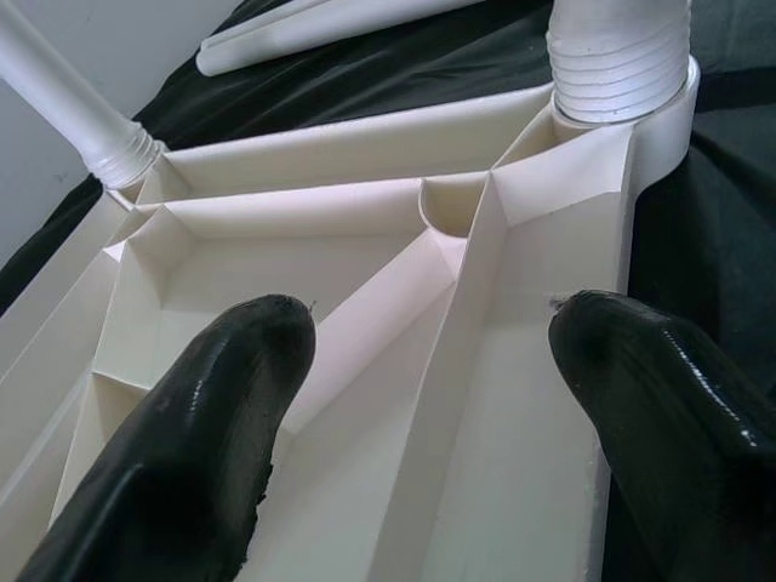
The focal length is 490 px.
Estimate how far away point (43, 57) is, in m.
0.276
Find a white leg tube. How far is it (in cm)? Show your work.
Location: (117, 150)
Opposite edges: (44, 116), (82, 77)
Size in pixels = √((82 - 44)² + (116 - 77)²) = 54 px
Actual size ≈ 3.2 cm
Depth = focal length × actual size / size in pixels = 490 × 3.2 / 54 = 29.0 cm
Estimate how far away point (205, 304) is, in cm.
25.1
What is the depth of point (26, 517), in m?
0.209
